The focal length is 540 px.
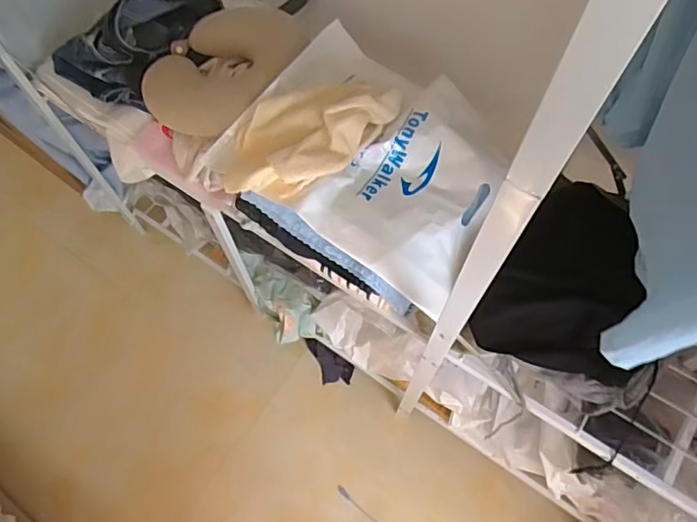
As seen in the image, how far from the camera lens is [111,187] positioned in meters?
1.37

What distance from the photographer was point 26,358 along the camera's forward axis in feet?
4.78

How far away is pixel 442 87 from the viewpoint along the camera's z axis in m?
0.88

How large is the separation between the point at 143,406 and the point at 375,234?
0.93 metres

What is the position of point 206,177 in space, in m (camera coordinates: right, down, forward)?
(-0.240, -0.142, 0.909)

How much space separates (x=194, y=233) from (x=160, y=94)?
49.9 cm

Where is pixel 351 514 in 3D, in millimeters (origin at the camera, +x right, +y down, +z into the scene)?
(6, 585, 1236)

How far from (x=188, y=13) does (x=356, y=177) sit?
1.640 ft

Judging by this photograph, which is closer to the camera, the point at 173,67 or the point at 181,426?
the point at 173,67

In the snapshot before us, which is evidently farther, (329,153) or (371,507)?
(371,507)

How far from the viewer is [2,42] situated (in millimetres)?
977

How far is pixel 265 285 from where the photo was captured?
1.26m

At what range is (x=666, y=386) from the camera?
99.4 centimetres

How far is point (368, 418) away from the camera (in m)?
1.30

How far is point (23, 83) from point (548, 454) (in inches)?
48.37

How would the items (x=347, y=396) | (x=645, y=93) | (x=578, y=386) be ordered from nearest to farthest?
(x=645, y=93)
(x=578, y=386)
(x=347, y=396)

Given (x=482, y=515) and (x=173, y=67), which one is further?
(x=482, y=515)

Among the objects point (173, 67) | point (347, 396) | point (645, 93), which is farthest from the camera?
point (347, 396)

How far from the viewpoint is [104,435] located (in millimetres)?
1361

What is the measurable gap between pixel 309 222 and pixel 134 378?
900 mm

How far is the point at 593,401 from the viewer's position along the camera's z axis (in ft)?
2.48

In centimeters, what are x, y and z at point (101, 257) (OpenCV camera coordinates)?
(-73.3, -1.0, 159.0)

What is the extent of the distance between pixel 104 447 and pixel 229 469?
1.084ft
